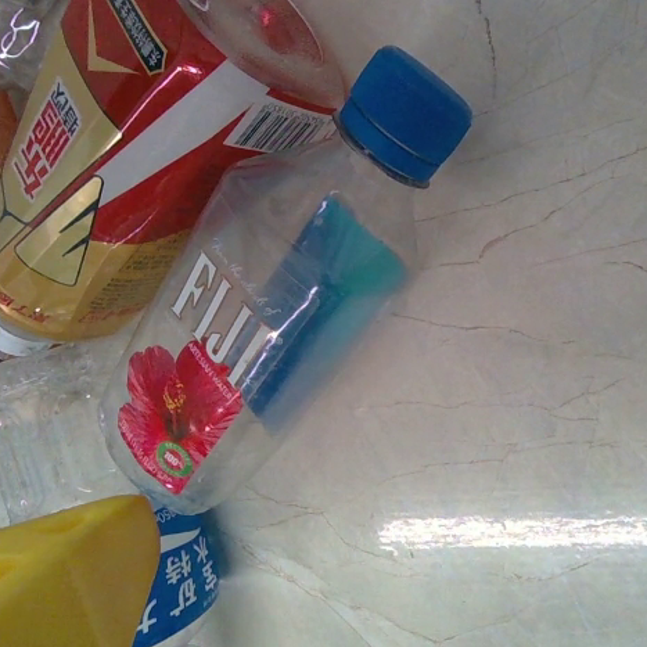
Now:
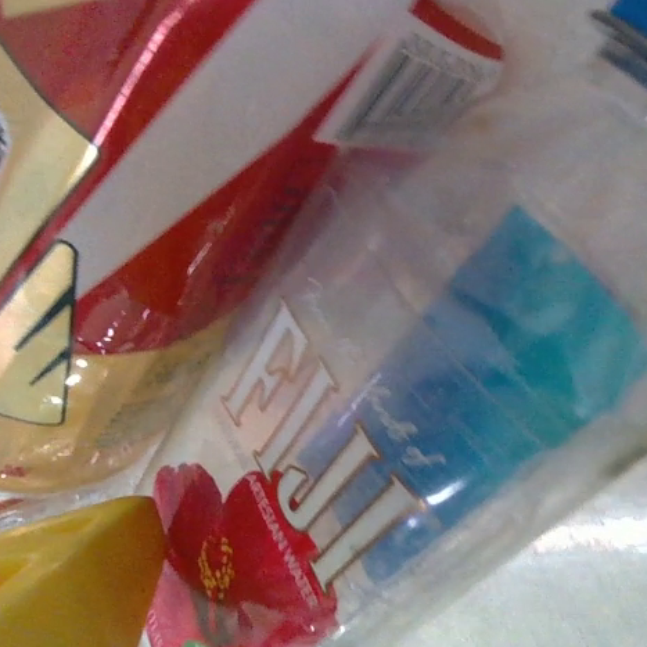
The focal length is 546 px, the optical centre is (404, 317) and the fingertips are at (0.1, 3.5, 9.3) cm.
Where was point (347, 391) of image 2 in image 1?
[237, 289]
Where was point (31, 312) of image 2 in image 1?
[72, 212]
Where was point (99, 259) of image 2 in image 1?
[114, 187]
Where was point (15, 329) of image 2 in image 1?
[62, 220]
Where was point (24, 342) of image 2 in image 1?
[64, 229]
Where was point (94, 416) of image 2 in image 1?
[94, 283]
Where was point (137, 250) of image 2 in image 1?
[134, 185]
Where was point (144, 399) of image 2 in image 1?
[125, 279]
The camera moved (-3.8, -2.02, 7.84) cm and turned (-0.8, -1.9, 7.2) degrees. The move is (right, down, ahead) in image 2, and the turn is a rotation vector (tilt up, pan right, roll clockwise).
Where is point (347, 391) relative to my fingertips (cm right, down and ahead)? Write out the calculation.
In image 1: (237, 289)
Lens distortion: small
Without the rotation = (237, 289) rotated by (0.8, 1.9, -7.2) degrees = (254, 302)
Disparity in x = 254 - 347 = -93 px
Pixels from centre = 254 - 404 = -150 px
Depth = (focal length × move right - pixels from centre × move ahead) / disparity = (546 × (-3.8) - (-150) × 7.84) / (-93) = (-2074.8 - (-1176)) / (-93) = -898.8 / (-93) = 9.7 cm
Right of the camera = (x - centre x) × depth / focal length = (347 - 404) × 9.7 / 546 = -1.0 cm
Down from the camera = (y - centre y) × depth / focal length = (391 - 317) × 9.7 / 546 = 1.3 cm
From the fingertips = (right, down, depth) - fingertips = (-1.0, 1.3, 9.7) - (0.1, 3.5, 9.3) = (-1.1, -2.2, 0.4) cm
Between the fingers? no
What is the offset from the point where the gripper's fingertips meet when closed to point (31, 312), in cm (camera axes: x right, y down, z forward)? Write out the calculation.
In image 1: (72, 212)
Lens distortion: small
Without the rotation = (72, 212) rotated by (0.8, 1.9, -7.2) degrees = (85, 247)
Disparity in y = 247 - 312 = -65 px
Pixels from centre = 247 - 317 = -70 px
Depth = (focal length × move down - pixels from centre × move ahead) / disparity = (546 × (-2.02) - (-70) × 7.84) / (-65) = (-1102.92 - (-548.8)) / (-65) = -554.12 / (-65) = 8.5 cm
Right of the camera = (x - centre x) × depth / focal length = (31 - 404) × 8.5 / 546 = -5.8 cm
Down from the camera = (y - centre y) × depth / focal length = (312 - 317) × 8.5 / 546 = -0.1 cm
From the fingertips = (right, down, depth) - fingertips = (-5.8, -0.1, 8.5) - (0.1, 3.5, 9.3) = (-5.9, -3.6, -0.8) cm
Between the fingers? no
